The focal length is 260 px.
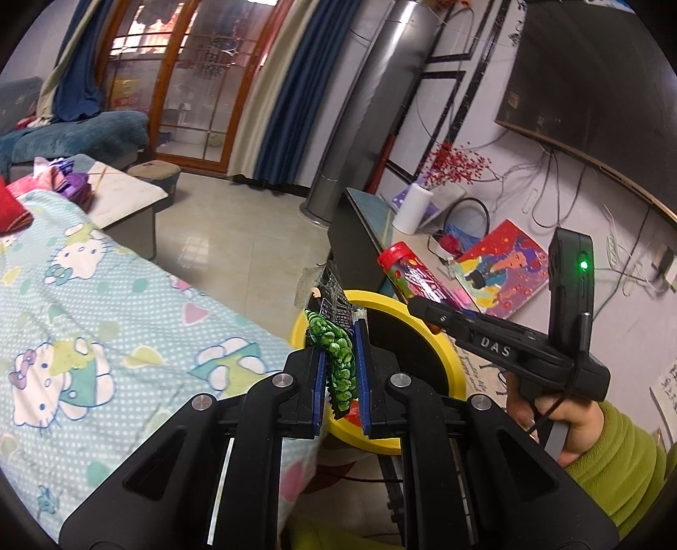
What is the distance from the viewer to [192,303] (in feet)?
0.772

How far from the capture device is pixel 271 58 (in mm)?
1306

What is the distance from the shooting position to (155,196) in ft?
2.043

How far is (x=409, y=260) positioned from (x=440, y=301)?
49 millimetres

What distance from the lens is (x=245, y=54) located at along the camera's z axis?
1.489 metres

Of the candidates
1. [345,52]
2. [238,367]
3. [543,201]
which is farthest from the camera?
[345,52]

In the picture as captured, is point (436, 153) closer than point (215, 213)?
Yes

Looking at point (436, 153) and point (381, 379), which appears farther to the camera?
point (436, 153)

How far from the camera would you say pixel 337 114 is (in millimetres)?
1776

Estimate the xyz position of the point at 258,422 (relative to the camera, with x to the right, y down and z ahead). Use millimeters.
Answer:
(-22, 42, 61)

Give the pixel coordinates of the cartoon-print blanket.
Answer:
(106, 304)

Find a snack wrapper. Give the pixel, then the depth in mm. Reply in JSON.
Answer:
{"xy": [337, 356], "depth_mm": 107}

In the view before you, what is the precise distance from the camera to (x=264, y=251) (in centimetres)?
134.8

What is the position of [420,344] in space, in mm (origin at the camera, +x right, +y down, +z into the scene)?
(147, 133, 436)

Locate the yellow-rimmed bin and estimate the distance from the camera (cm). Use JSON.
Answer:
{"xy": [451, 360], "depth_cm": 38.2}

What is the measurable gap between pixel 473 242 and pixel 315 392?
100.6cm

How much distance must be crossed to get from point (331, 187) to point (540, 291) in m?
1.426

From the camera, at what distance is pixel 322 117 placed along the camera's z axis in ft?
5.810

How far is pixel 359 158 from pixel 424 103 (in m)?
0.607

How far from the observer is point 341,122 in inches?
60.20
